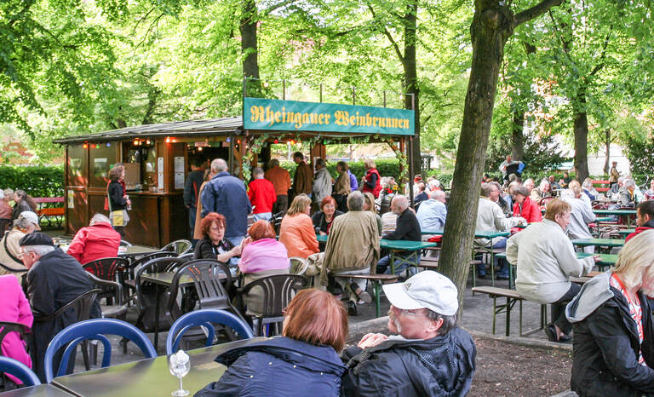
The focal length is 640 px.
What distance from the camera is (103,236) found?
7328mm

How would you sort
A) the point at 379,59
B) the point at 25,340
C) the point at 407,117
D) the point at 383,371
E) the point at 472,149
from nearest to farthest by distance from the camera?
the point at 383,371 → the point at 25,340 → the point at 472,149 → the point at 407,117 → the point at 379,59

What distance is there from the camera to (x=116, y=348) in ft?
22.7

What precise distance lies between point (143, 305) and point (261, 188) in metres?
6.12

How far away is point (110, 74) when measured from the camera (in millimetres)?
14281

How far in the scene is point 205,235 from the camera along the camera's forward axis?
23.4ft

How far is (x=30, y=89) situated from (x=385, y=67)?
792 inches

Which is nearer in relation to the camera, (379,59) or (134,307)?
(134,307)

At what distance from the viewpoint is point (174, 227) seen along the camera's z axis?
14.2 metres

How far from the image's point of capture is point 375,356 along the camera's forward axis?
9.07 feet

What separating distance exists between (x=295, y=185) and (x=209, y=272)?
9614mm

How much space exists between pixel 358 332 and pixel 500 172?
82.6 ft

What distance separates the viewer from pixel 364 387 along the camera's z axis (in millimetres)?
2697

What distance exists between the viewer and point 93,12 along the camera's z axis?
22062 millimetres

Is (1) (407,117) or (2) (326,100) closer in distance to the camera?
(1) (407,117)

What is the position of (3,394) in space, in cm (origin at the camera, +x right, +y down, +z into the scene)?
(-153, 93, 301)

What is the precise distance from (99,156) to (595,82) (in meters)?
16.1

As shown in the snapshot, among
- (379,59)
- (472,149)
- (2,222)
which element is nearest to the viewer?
(472,149)

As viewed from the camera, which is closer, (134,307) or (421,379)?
(421,379)

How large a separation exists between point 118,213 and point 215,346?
9066 mm

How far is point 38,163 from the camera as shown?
2644 cm

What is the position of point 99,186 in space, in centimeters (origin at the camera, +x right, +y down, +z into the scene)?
(-584, -29, 1631)

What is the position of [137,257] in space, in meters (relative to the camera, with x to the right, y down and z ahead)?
(-2.69, 0.84, 9.03)
